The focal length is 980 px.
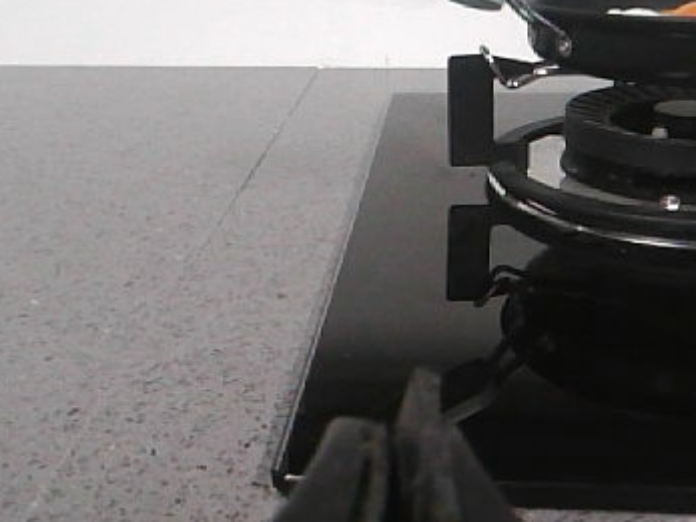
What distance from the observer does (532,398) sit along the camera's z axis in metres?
0.286

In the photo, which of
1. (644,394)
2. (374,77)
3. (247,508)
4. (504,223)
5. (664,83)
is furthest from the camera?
(374,77)

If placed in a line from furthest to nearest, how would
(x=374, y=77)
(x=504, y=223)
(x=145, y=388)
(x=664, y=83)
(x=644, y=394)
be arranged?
(x=374, y=77) > (x=504, y=223) > (x=664, y=83) > (x=145, y=388) > (x=644, y=394)

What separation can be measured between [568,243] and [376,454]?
0.293 m

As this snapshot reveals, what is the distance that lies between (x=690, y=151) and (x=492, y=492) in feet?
1.070

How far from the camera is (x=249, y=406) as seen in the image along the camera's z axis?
0.296m

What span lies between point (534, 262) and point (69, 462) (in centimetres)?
18.8

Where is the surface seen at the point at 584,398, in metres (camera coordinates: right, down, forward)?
(0.069, 0.040, 0.284)

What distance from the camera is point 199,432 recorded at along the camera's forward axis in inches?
11.20

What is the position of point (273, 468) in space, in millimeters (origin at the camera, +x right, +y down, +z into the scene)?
(-20, 55, 264)

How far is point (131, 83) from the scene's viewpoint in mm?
699

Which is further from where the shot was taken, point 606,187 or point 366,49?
point 366,49

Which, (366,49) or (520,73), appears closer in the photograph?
(520,73)

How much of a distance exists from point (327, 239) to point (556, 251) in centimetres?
9.7

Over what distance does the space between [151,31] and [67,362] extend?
461 mm

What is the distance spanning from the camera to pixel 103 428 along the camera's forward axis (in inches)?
11.38

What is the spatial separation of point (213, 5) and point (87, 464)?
51.3 cm

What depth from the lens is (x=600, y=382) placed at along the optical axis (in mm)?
292

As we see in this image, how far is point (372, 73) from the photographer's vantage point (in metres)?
0.710

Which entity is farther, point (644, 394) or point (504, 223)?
point (504, 223)

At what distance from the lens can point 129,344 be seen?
336 millimetres

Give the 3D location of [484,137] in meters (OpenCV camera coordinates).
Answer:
(0.061, -0.056, 0.440)

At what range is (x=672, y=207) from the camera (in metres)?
0.390
